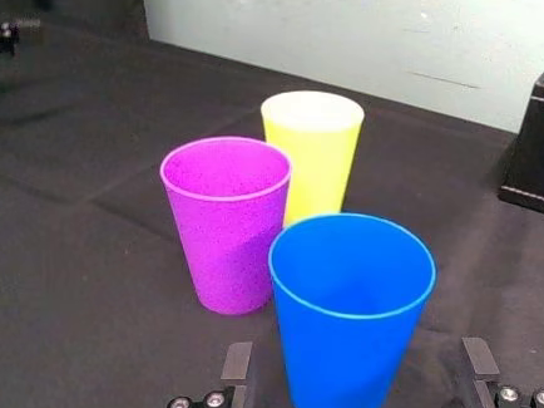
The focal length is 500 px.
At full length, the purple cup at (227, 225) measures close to 4 inches.
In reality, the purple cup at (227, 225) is 2 inches wide.
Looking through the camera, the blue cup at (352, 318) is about 6 inches away.
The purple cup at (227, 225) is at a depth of 9 inches.
